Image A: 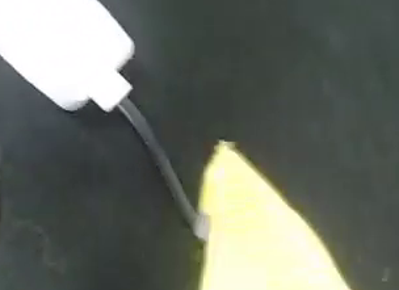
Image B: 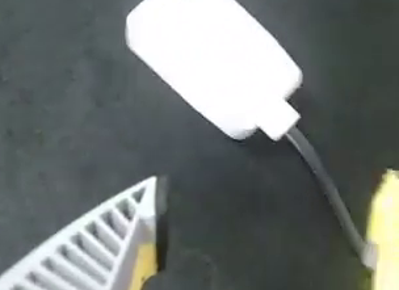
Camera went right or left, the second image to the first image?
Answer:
Right.
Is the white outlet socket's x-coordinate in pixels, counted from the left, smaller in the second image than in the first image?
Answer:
No.
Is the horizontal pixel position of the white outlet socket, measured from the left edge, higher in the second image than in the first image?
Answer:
Yes.
